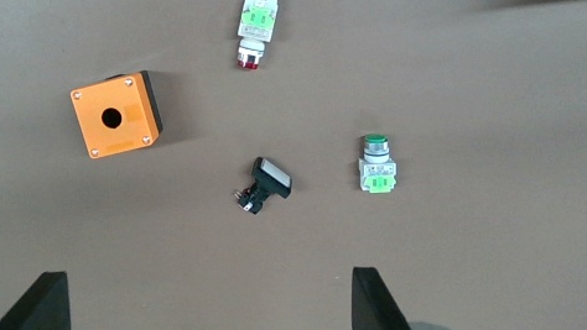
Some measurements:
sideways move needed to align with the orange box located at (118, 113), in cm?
12.6 cm left
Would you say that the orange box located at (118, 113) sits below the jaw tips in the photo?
no
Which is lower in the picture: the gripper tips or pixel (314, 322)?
pixel (314, 322)
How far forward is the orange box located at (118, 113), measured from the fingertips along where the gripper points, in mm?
355 mm
